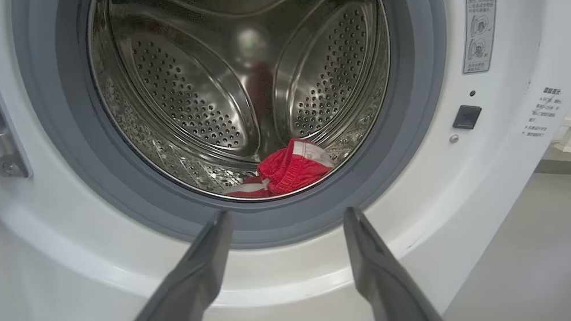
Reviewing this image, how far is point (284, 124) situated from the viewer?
0.573m

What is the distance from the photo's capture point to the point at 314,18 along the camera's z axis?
0.504m

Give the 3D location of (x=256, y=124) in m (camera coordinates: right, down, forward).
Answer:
(-0.058, -0.070, 0.572)

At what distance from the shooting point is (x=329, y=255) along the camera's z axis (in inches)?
12.88

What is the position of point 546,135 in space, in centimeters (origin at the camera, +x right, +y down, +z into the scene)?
(23.5, -2.4, 23.5)

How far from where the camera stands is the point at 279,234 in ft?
1.038

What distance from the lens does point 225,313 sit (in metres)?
0.369

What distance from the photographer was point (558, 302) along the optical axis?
642 mm

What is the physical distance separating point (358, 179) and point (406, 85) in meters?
0.107

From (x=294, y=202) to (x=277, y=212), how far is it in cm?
2.3

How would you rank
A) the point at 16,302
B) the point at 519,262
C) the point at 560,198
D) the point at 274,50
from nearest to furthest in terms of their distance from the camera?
the point at 16,302 < the point at 274,50 < the point at 519,262 < the point at 560,198

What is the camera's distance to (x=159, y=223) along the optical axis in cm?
28.6

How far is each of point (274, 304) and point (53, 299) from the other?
252 mm

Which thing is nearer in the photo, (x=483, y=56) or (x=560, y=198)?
(x=483, y=56)

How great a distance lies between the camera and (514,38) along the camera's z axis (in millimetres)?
217

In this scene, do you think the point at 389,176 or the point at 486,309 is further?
the point at 486,309

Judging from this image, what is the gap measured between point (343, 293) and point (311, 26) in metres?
0.442

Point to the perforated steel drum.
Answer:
(188, 94)
